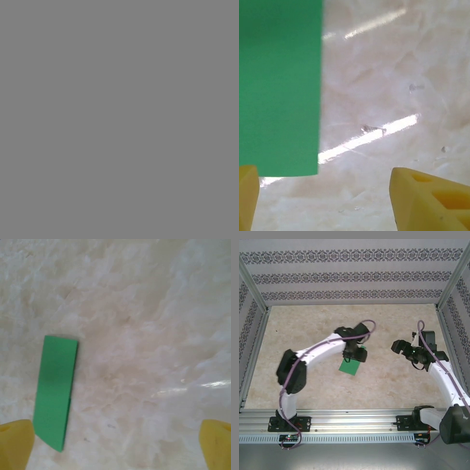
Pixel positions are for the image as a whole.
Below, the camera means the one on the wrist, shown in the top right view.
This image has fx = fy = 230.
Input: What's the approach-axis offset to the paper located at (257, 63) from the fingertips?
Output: approx. 97 mm
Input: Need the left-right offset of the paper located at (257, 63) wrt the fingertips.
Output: left by 51 mm
